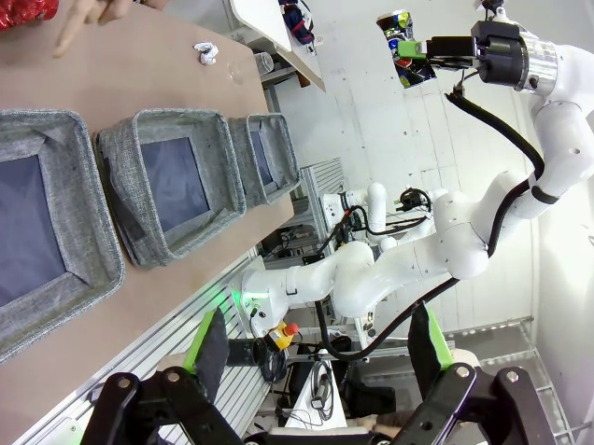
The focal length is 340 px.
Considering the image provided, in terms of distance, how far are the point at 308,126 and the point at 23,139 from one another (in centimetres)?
354.9

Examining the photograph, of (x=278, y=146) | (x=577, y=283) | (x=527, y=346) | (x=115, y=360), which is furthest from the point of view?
(x=527, y=346)

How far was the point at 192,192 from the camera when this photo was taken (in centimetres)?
64.5

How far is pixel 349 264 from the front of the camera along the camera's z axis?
2.960 ft

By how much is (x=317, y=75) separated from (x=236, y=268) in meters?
1.970

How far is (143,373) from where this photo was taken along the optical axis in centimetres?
59.8

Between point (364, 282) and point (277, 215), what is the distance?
0.347 m

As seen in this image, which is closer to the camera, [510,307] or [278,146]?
[278,146]

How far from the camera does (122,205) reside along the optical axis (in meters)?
0.439

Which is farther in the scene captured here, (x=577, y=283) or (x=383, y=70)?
(x=383, y=70)

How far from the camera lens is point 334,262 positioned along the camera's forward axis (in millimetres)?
951

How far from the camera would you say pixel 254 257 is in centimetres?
115.2

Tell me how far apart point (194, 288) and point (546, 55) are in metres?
0.699

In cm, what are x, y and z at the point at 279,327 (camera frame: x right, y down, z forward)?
(-5.7, 34.7, 108.0)

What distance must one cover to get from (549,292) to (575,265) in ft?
2.602

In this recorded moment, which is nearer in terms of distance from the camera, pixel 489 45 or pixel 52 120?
pixel 52 120

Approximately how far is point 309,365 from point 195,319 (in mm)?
585

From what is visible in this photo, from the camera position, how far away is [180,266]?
586 mm

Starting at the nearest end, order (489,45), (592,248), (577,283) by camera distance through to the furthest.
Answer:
(489,45), (592,248), (577,283)

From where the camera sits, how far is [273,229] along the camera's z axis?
3.236 feet

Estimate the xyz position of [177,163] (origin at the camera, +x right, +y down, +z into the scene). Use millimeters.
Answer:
(-227, -112, 614)

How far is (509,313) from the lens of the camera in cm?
346.1

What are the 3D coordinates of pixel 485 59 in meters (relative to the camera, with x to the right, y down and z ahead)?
(0.252, -0.221, 0.369)
